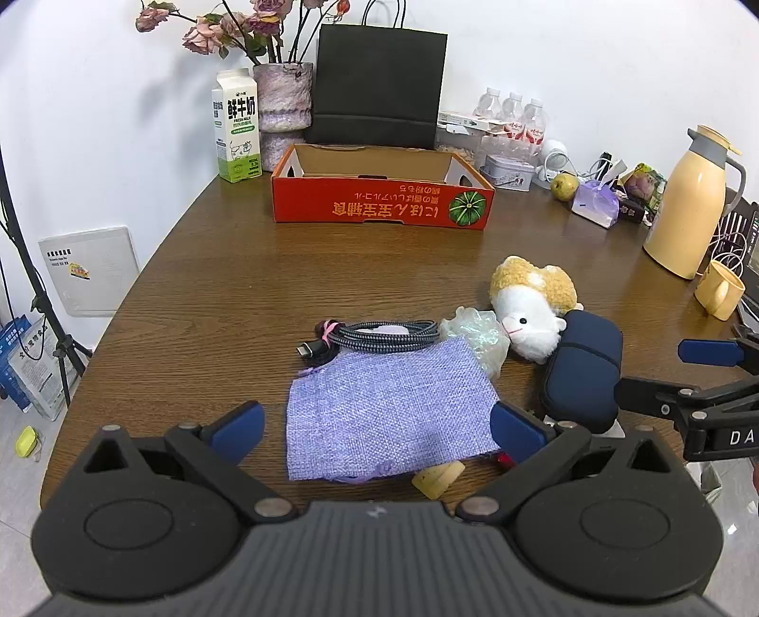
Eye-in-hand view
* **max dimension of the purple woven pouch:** 0.140 meters
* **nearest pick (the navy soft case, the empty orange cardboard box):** the navy soft case
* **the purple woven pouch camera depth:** 0.216 meters
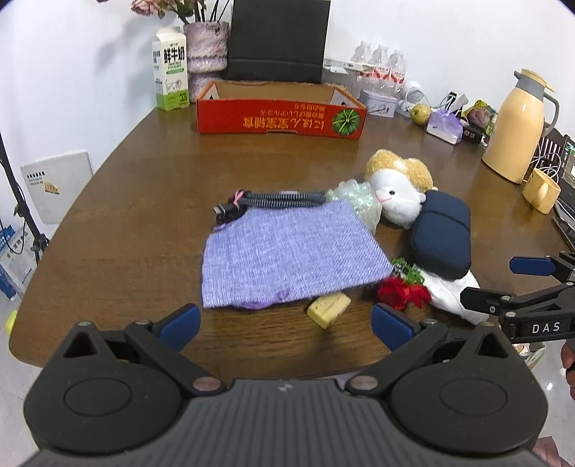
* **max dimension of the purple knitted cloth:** 0.140 meters
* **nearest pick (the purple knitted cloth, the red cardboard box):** the purple knitted cloth
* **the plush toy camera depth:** 0.285 meters
